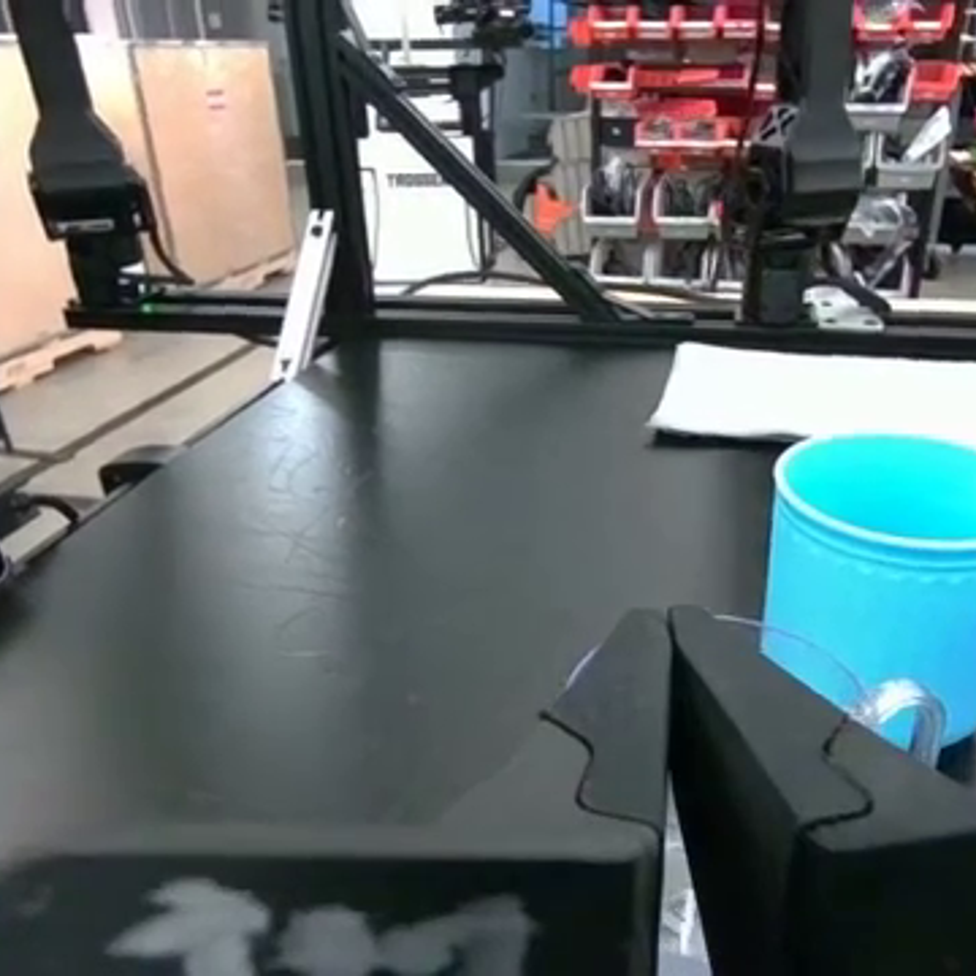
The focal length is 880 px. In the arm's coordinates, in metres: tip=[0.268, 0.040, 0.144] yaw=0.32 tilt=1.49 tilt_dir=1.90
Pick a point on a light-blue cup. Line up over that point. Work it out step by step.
Light-blue cup: at (912, 513)
Where the gripper would land: below the image
Offset right in the image ≈ 0.112 m
Offset up in the image ≈ 0.201 m
Image right, in the arm's axes = (cos(yaw), sin(yaw)) = (cos(0.32), sin(0.32)) = (0.949, 0.315)
Image up, in the arm's axes = (-sin(yaw), cos(yaw)) = (-0.315, 0.949)
Move = offset right · image right + offset up · image up = 0.112 · (0.949, 0.315) + 0.201 · (-0.315, 0.949) = (0.043, 0.226) m
Goal = tip + move = (0.268, 0.040) + (0.043, 0.226) = (0.311, 0.266) m
Length of the move = √(0.043² + 0.226²) = 0.230 m
Already lined up (within 0.02 m)? 0.230 ≥ 0.02, so no
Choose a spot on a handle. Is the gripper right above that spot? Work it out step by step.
Handle: at (901, 695)
Where the gripper would land: below the image
Offset right in the image ≈ 0.070 m
Offset up in the image ≈ 0.086 m
Image right, in the arm's axes = (cos(yaw), sin(yaw)) = (cos(0.32), sin(0.32)) = (0.949, 0.315)
Image up, in the arm's axes = (-sin(yaw), cos(yaw)) = (-0.315, 0.949)
Move = offset right · image right + offset up · image up = 0.070 · (0.949, 0.315) + 0.086 · (-0.315, 0.949) = (0.039, 0.104) m
Goal = tip + move = (0.268, 0.040) + (0.039, 0.104) = (0.307, 0.144) m
Length of the move = √(0.039² + 0.104²) = 0.111 m
Lined up (within 0.02 m)? 0.111 ≥ 0.02, so no
